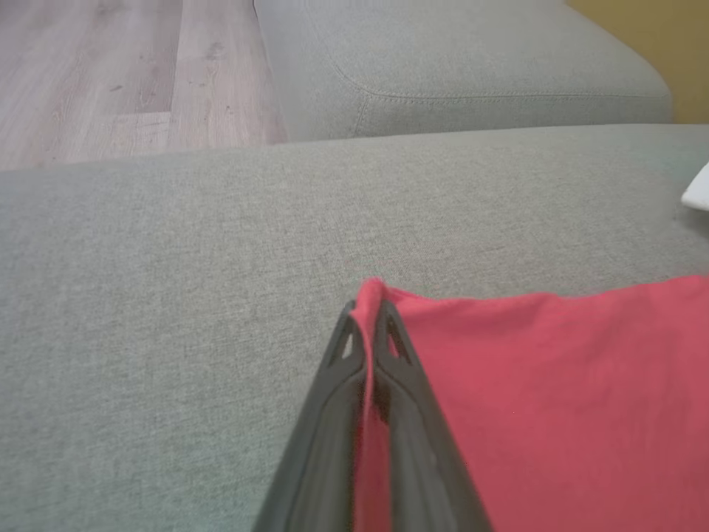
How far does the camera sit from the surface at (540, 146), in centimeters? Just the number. 29.2
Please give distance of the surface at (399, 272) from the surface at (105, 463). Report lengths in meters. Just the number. 0.140
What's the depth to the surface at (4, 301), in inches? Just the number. 6.4
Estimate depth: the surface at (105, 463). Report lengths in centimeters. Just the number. 12.1
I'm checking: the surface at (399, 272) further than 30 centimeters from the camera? no
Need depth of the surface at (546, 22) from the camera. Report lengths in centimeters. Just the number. 54.2
